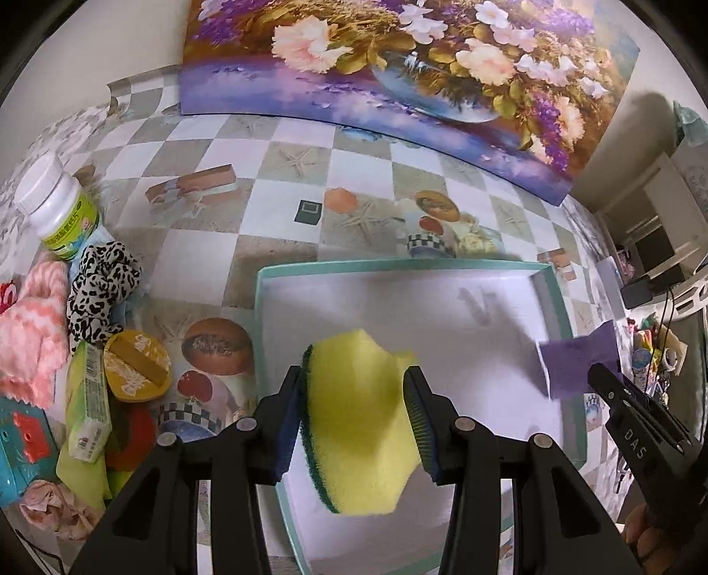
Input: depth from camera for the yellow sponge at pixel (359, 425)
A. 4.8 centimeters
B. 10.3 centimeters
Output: B. 10.3 centimeters
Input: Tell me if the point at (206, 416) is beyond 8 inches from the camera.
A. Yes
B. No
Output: B. No
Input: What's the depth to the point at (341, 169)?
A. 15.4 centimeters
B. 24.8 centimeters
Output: B. 24.8 centimeters
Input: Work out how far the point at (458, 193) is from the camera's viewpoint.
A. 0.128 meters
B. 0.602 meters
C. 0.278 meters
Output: C. 0.278 meters
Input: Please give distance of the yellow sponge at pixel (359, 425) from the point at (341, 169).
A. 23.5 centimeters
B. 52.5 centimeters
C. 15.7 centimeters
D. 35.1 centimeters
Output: A. 23.5 centimeters
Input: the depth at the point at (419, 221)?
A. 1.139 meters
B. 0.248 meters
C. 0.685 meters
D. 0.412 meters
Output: B. 0.248 meters
